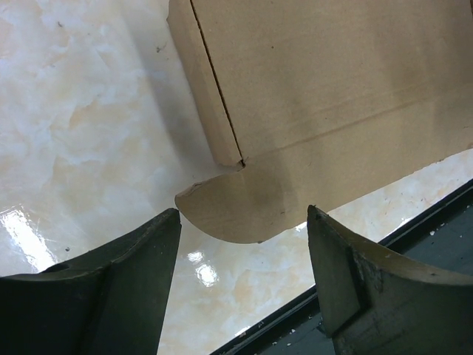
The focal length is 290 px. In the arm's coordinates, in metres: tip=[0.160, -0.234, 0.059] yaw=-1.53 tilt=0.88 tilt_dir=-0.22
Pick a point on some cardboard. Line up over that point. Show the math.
Cardboard: pixel (335, 97)
Spot straight below the gripper: (239, 213)
Gap right in the image ≈ 0.051 m
Gap up in the image ≈ 0.062 m
Image right, in the arm's axes = (cos(yaw), sin(yaw)) = (cos(-1.53), sin(-1.53)) = (0.041, -0.999)
Image up, in the arm's axes = (-sin(yaw), cos(yaw)) = (0.999, 0.041)
Move = gap right × image right + gap up × image up = 0.051 × (0.041, -0.999) + 0.062 × (0.999, 0.041) = (0.064, -0.048) m
Goal = tip + move = (0.160, -0.234) + (0.064, -0.048) = (0.224, -0.282) m
Distance to move = √(0.064² + (-0.048)²) = 0.080 m
Lined up to begin with (within 0.02 m)? 0.080 ≥ 0.02, so no
